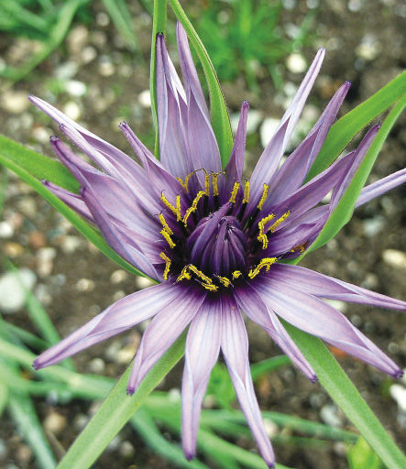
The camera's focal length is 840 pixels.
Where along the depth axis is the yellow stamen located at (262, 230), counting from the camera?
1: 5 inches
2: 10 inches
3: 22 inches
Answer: 1
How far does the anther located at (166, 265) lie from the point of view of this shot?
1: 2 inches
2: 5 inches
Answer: 2
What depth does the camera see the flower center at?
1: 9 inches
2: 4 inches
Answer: 2
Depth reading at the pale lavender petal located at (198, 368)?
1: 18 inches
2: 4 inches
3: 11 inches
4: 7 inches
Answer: 2
